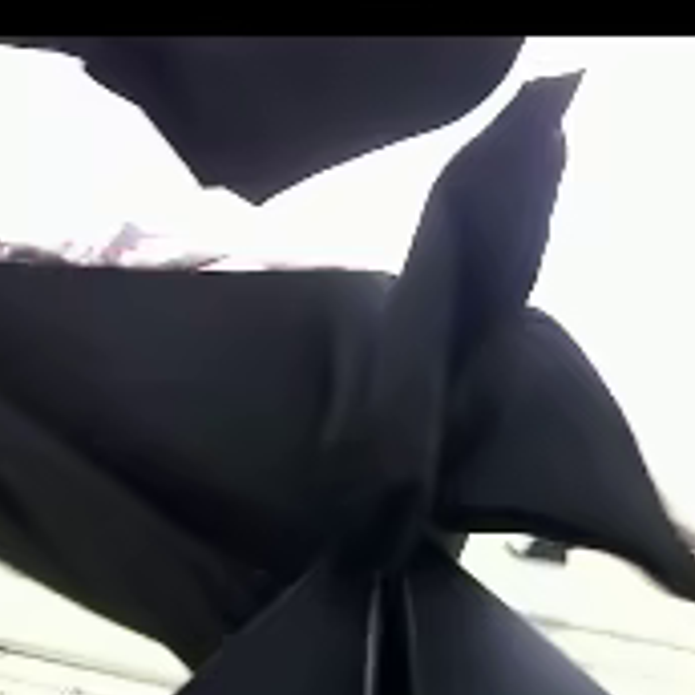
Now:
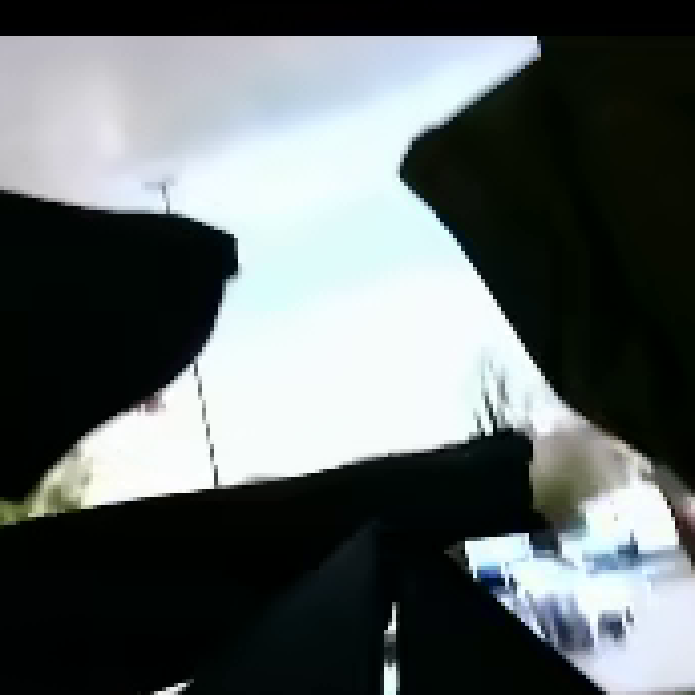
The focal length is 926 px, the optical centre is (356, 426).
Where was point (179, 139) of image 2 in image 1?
out of view
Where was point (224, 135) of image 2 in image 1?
out of view
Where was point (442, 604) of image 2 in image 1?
on the gripper
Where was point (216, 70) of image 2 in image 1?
out of view
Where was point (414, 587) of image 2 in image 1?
on the gripper
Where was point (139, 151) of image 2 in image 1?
out of view
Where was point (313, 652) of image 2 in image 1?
on the gripper
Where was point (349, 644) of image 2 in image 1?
on the gripper
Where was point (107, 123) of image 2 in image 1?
out of view
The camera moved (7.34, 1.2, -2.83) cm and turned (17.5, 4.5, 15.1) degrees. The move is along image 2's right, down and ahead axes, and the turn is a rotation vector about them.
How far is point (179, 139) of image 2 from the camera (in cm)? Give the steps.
Match in image 1: out of view, so can't triangulate
Depth by eye ≈ 52.5 cm
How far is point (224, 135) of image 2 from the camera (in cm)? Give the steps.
Match in image 1: out of view, so can't triangulate
Depth by eye ≈ 52.6 cm
